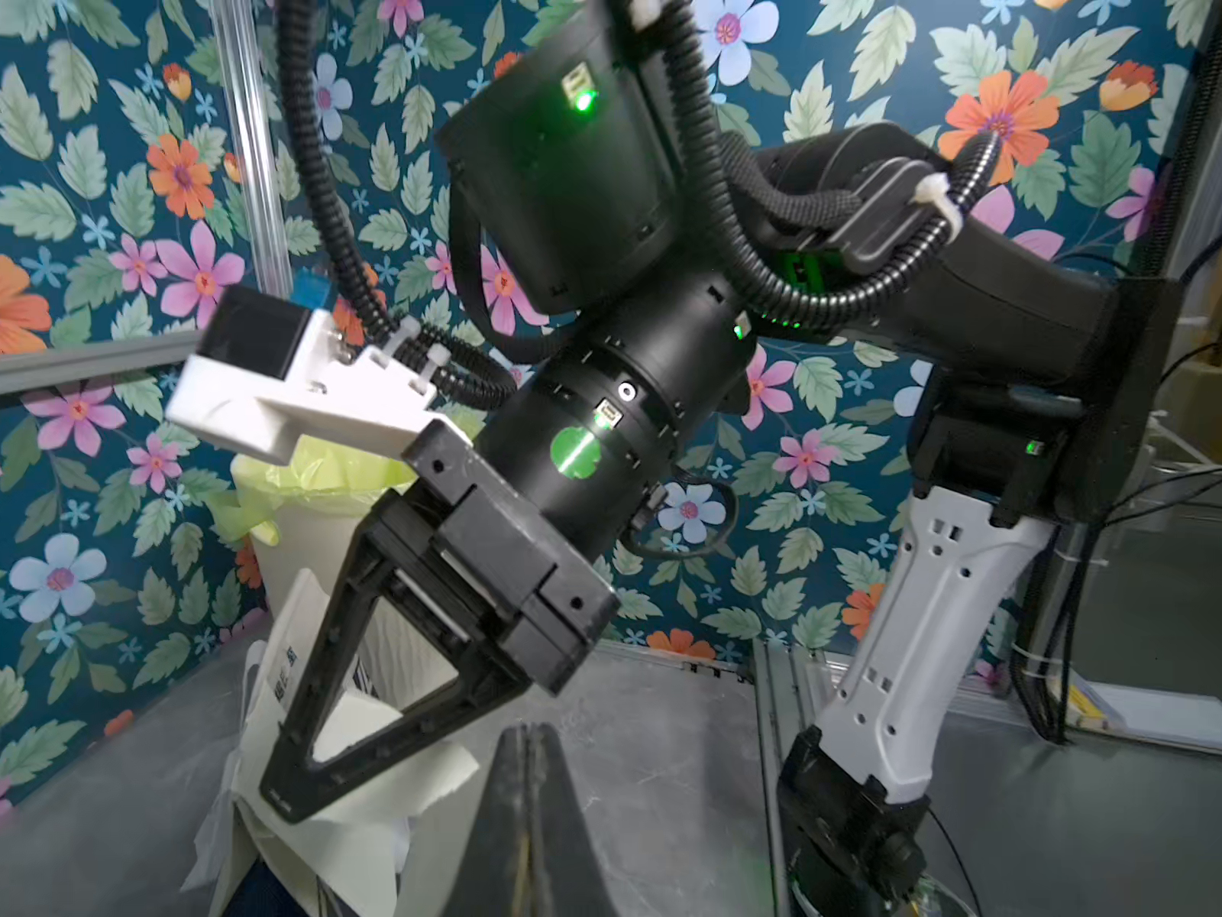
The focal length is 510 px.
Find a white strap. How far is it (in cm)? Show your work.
Position in the image: (931, 192)
Edges: (921, 179), (962, 222)
Size in the image = sqrt((962 - 921)^2 + (222 - 179)^2) = 59 px
Real size ≈ 2.0 cm
Distance = focal length * real size / size in the image = 510 * 2.0 / 59 = 17.3 cm
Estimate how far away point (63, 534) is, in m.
0.55
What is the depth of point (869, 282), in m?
0.16
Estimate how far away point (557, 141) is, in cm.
13.8
